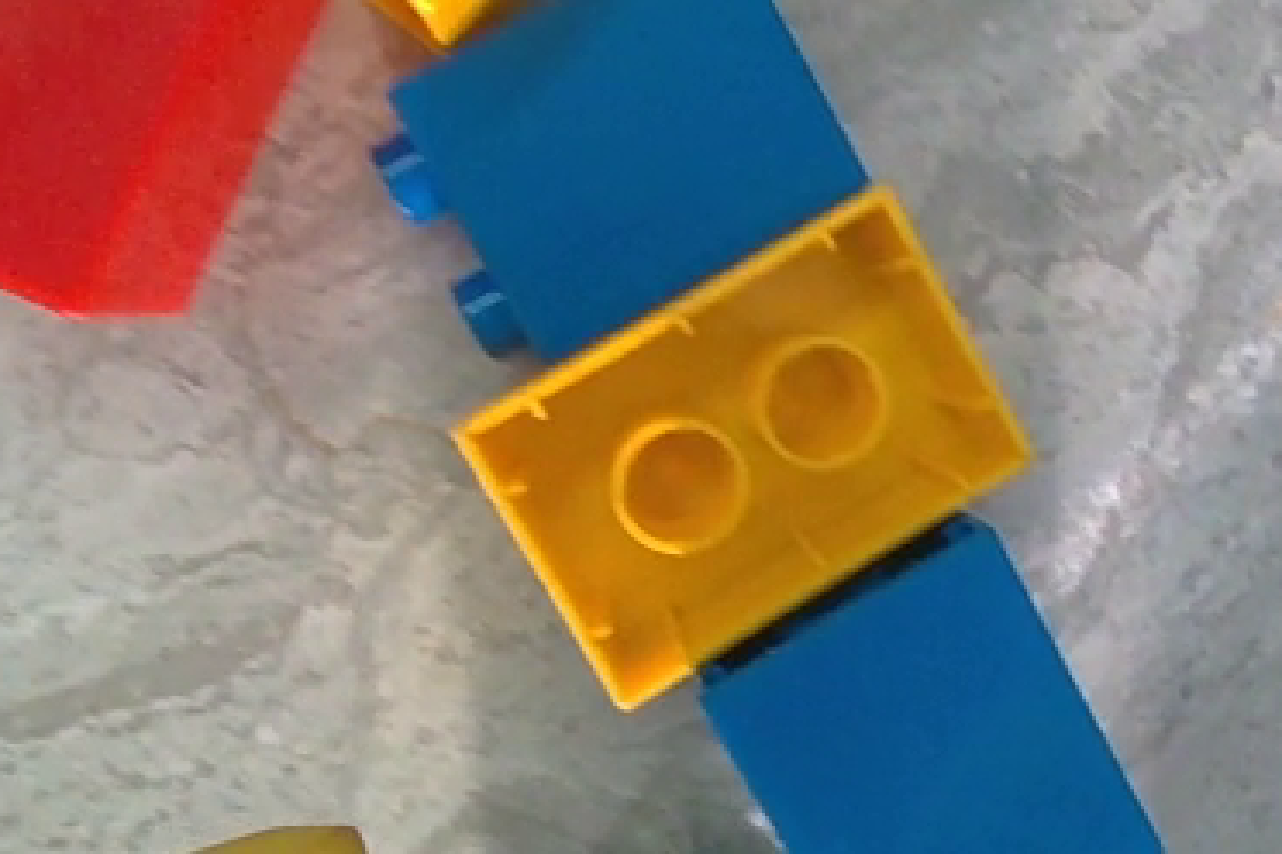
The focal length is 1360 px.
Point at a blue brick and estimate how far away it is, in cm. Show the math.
Location: (615, 146)
Opposite edges: (468, 229), (797, 48)
Apparent size = √((797 − 468)² + (229 − 48)²) = 376 px
Actual size ≈ 3.7 cm
Depth = focal length × actual size / apparent size = 1360 × 3.7 / 376 = 13.4 cm
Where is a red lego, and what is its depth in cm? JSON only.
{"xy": [32, 22], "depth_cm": 11.0}
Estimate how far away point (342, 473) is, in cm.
14.6
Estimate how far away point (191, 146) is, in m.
0.120
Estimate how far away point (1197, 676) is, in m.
0.164
